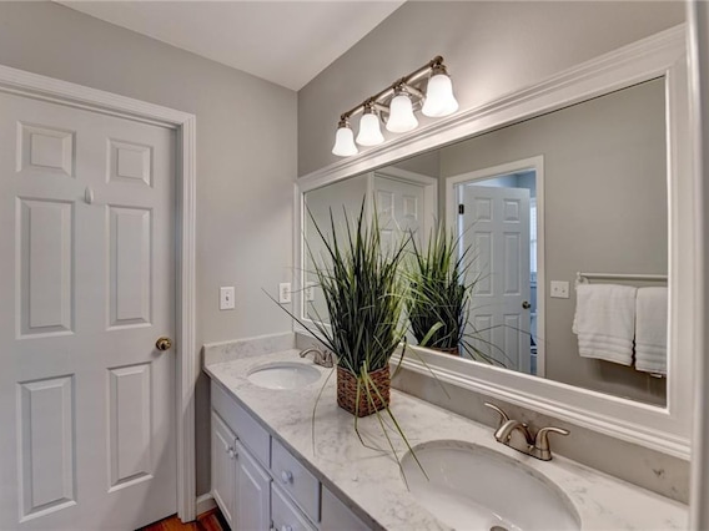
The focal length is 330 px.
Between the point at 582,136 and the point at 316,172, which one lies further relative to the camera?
the point at 316,172

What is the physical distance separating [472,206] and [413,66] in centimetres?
61

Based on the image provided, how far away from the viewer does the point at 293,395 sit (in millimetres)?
1288

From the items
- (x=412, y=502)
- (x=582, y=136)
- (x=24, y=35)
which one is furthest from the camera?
(x=24, y=35)

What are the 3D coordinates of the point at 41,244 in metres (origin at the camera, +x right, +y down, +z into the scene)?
(-1.24, -0.08, 1.39)

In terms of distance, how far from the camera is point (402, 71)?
52.1 inches

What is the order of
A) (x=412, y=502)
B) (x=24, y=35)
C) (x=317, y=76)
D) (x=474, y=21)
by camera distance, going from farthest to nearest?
(x=317, y=76), (x=24, y=35), (x=474, y=21), (x=412, y=502)

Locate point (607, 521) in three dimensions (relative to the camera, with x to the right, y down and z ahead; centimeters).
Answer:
(51, 51, 64)

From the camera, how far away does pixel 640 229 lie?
757 millimetres

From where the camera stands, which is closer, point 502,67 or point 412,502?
point 412,502

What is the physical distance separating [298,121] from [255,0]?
676 mm

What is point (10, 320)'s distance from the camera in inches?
52.9

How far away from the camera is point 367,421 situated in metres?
1.08

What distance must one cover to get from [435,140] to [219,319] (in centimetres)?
134

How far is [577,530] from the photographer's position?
2.19ft

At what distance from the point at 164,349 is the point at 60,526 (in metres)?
0.77

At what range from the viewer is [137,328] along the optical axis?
1.59 metres

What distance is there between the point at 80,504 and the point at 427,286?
1.73 m

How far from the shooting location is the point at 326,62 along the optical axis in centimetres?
171

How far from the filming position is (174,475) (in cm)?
166

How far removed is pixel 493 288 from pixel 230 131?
4.97 ft

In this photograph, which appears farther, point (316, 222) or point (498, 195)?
point (316, 222)

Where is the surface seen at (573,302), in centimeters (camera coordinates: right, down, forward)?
(61, 10, 89)
